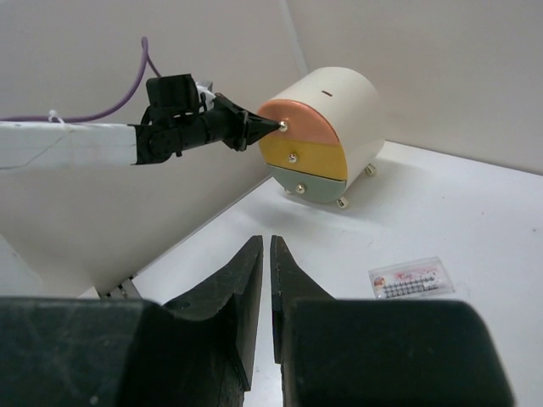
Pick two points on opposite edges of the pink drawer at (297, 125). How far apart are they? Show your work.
Actual size ≈ 7.7 cm
Edge pixels: (296, 140), (301, 102)
Size in the image = √((301 − 296)² + (140 − 102)²) = 38 px
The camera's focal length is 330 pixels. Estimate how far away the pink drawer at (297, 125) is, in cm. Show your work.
Depth = focal length × actual size ÷ size in the image = 330 × 7.7 ÷ 38 = 66.9 cm
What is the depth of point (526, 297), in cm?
46.3
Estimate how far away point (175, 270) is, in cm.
73.5
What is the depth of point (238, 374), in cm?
7.3
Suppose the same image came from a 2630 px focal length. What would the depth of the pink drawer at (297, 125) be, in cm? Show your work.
Depth = focal length × actual size ÷ size in the image = 2630 × 7.7 ÷ 38 = 532.9 cm
